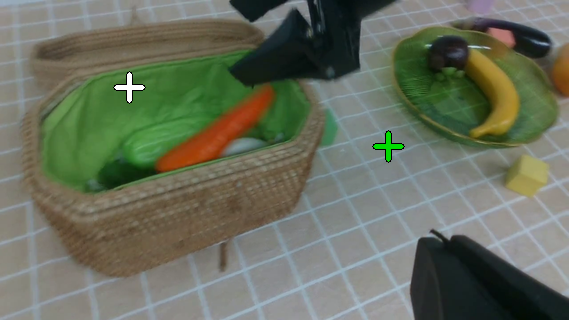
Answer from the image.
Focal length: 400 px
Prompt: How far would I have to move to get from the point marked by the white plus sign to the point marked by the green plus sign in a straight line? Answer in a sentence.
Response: The point marked by the white plus sign and the point marked by the green plus sign are 13.3 inches apart.

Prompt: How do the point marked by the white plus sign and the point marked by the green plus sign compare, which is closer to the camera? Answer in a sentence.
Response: In the depth comparison of the point marked by the white plus sign and the point marked by the green plus sign, the closer one is the point marked by the white plus sign.

